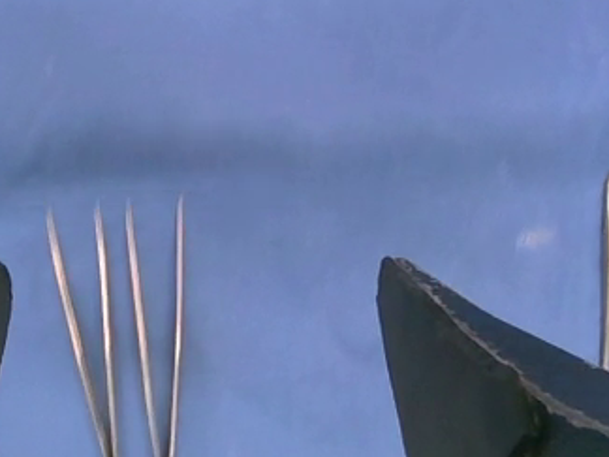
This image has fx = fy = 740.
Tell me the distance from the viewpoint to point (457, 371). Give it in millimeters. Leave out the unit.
105
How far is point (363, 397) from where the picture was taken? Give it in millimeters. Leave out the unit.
291
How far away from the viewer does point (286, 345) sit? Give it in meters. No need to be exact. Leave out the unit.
0.27
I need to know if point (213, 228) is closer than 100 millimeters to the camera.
No
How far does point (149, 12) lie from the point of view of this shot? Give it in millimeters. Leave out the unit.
220
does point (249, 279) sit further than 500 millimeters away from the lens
No
